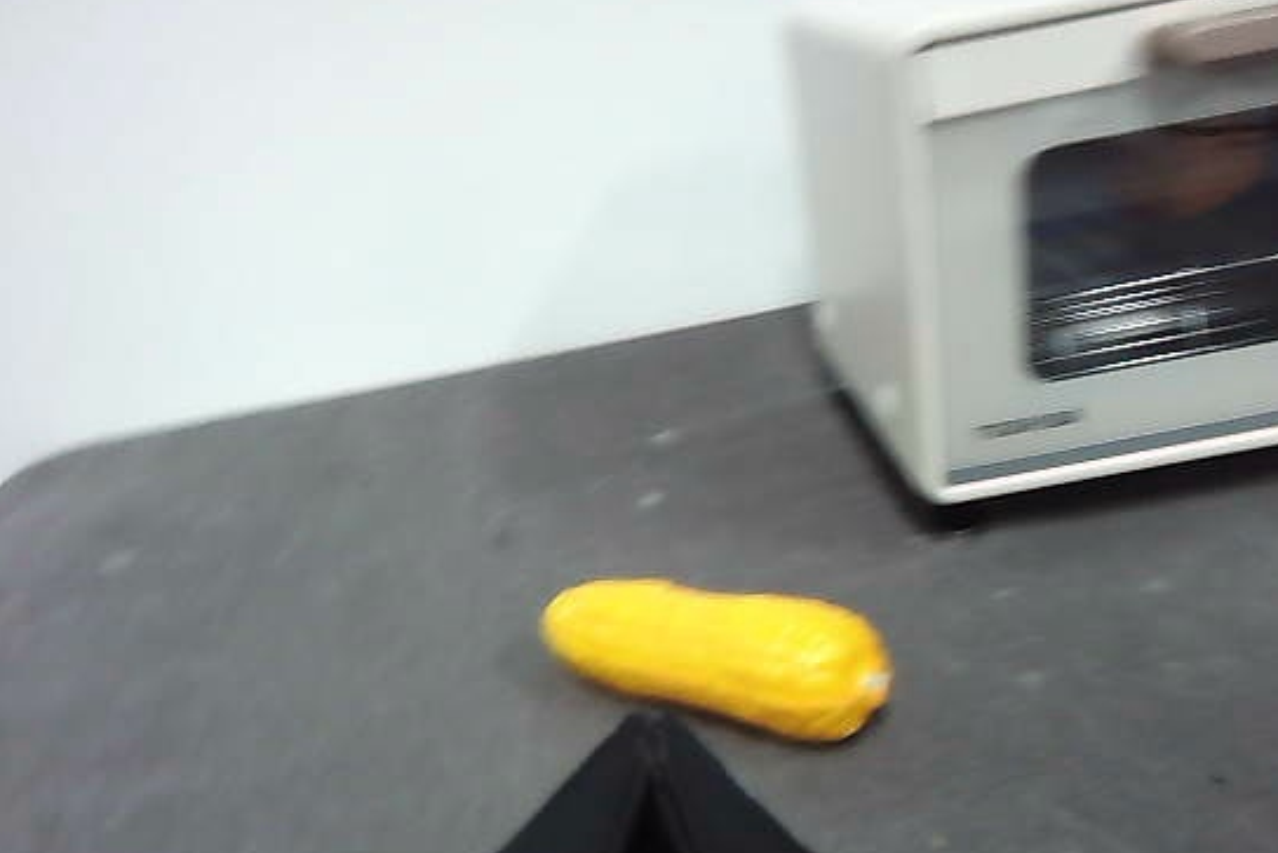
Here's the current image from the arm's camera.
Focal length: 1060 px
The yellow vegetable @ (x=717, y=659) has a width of 42 mm.
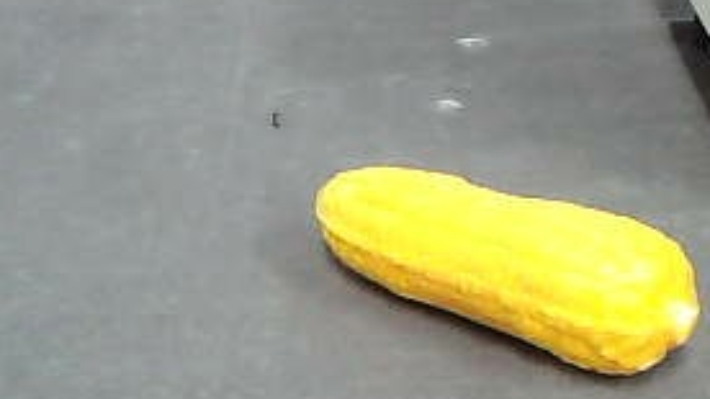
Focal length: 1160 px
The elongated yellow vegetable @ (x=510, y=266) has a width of 41 mm.
